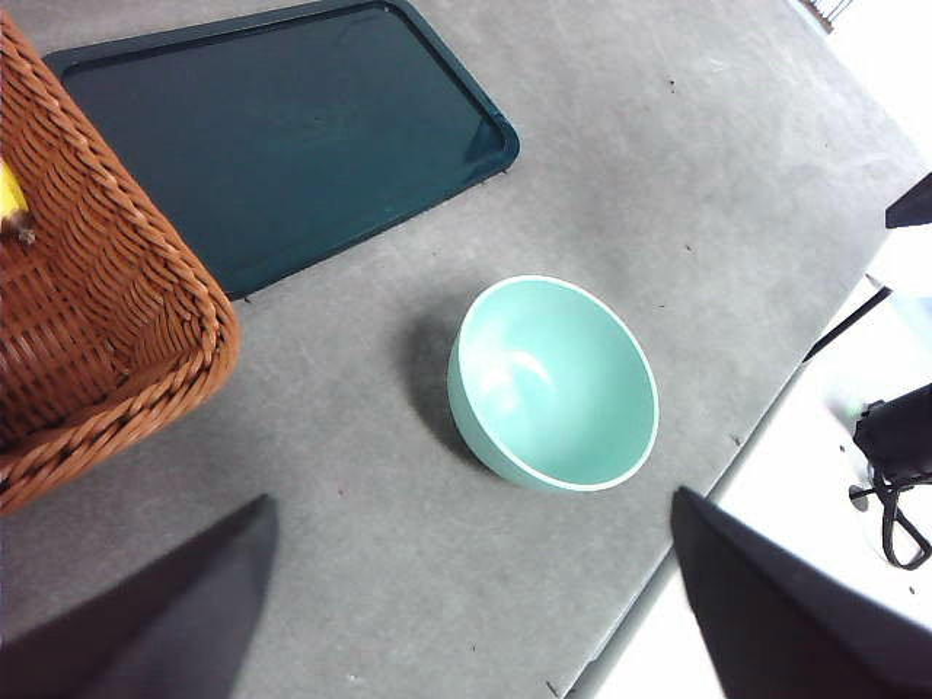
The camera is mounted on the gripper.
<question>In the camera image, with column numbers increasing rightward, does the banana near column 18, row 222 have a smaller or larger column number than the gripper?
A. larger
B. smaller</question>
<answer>B</answer>
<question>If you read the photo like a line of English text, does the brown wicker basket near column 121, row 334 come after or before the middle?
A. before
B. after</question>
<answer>A</answer>
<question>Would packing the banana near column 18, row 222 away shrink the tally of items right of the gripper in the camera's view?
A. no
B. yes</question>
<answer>A</answer>
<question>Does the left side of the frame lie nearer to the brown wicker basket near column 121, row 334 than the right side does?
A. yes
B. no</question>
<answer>A</answer>
